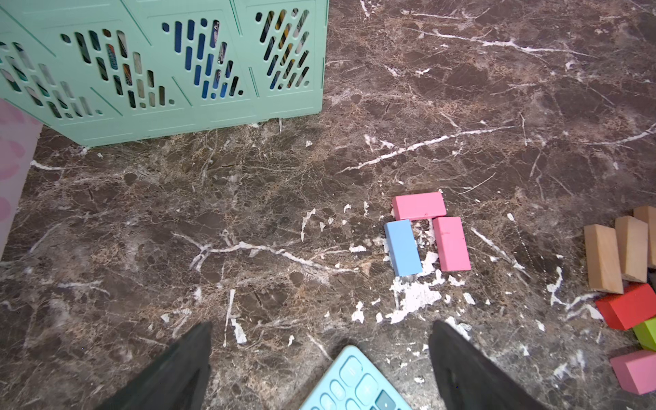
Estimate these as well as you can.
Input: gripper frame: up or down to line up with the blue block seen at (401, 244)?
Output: Down
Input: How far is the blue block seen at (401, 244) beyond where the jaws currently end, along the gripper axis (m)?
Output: 0.160m
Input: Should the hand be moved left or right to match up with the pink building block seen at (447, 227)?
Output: Right
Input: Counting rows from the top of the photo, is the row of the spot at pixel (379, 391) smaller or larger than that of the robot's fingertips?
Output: Larger
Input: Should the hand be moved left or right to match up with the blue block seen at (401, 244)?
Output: Right
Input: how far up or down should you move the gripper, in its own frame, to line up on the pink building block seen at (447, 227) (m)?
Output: Down: 0.061m
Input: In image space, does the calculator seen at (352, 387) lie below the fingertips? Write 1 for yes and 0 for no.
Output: 1
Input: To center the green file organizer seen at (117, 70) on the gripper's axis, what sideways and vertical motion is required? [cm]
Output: Left: 19.8cm, up: 9.7cm
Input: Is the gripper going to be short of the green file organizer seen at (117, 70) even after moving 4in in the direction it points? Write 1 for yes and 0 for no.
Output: 1
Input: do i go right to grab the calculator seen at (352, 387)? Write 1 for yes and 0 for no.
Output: 1
